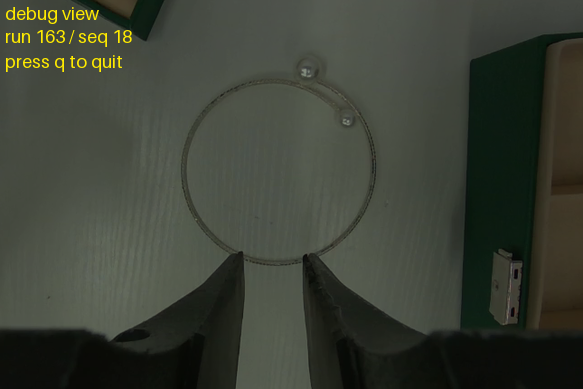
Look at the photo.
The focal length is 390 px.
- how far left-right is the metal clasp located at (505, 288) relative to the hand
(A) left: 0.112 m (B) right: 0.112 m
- B
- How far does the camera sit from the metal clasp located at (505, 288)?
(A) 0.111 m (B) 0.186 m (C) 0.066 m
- B
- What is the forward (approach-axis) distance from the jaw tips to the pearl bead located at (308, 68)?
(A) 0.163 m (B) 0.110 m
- B
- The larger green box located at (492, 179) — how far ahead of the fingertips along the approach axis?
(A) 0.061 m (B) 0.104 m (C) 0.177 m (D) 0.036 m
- A
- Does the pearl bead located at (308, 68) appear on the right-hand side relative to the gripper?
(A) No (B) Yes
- B
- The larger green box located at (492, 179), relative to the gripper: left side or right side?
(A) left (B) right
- B
